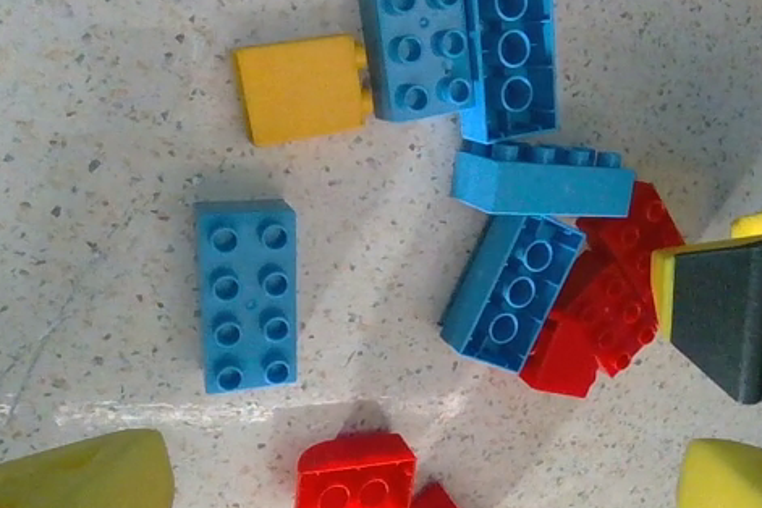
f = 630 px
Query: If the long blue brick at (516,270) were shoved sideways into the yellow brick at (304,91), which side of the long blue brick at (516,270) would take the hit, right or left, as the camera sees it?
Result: Left
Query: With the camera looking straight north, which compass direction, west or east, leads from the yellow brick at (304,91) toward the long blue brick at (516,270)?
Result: East
